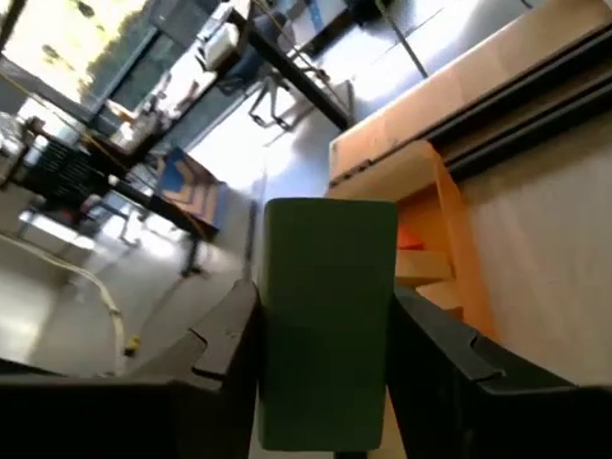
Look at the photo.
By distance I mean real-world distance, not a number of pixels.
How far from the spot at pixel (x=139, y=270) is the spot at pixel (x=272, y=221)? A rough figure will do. 3.5 meters
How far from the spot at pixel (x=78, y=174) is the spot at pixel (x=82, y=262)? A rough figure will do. 3.2 meters
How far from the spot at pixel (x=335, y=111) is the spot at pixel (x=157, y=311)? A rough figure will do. 1.7 meters
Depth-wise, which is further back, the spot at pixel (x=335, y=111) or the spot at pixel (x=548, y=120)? The spot at pixel (x=335, y=111)
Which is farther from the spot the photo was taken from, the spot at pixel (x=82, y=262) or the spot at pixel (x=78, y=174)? The spot at pixel (x=82, y=262)
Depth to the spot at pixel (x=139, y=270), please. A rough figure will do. 3.3 meters
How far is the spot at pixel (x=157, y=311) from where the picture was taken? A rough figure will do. 2.7 meters
